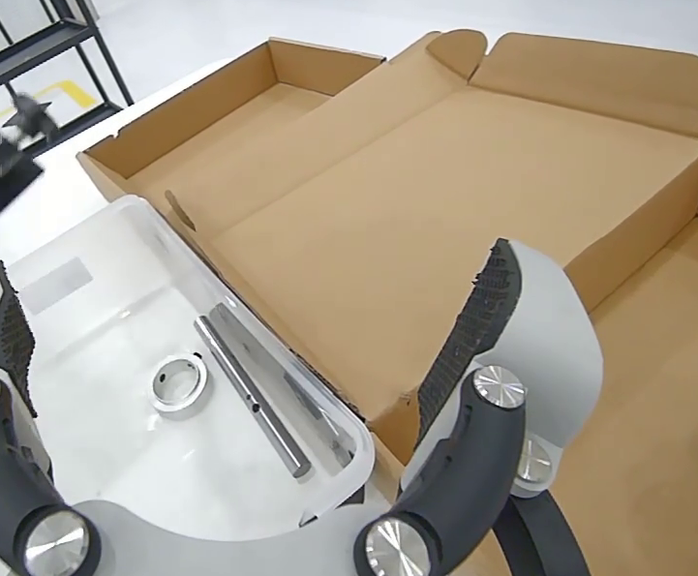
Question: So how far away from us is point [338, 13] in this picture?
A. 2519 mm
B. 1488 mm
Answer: A.

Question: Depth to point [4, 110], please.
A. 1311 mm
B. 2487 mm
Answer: B.

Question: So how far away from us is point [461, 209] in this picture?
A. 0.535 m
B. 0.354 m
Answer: B.

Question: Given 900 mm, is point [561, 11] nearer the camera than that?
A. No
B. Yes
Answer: A.

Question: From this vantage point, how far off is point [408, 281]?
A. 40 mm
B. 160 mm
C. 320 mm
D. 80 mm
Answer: C.

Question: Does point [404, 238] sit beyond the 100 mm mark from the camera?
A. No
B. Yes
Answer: B.

